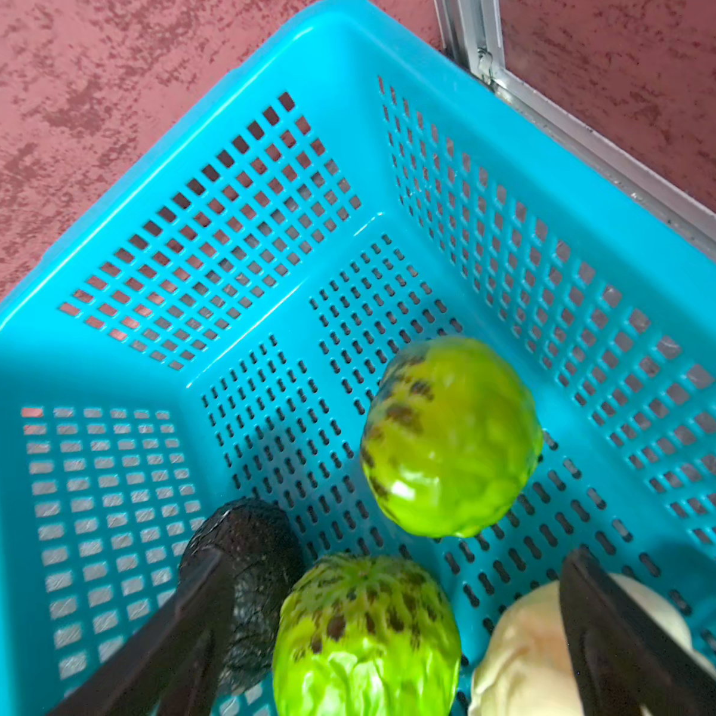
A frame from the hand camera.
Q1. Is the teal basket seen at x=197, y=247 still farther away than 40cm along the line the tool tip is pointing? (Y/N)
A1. N

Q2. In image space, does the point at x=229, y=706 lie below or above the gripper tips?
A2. Below

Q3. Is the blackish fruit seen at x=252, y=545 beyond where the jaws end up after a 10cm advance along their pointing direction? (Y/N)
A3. N

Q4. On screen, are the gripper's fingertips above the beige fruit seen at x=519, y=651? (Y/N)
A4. Y

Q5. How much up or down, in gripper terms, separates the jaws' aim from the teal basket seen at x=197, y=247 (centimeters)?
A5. Up 3.1cm

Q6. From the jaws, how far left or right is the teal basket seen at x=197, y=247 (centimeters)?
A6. Left 10.9cm

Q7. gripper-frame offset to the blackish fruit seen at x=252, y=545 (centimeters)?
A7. Left 6.2cm / down 7.1cm / forward 6.6cm

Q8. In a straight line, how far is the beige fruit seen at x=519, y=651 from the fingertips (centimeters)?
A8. 7.3cm

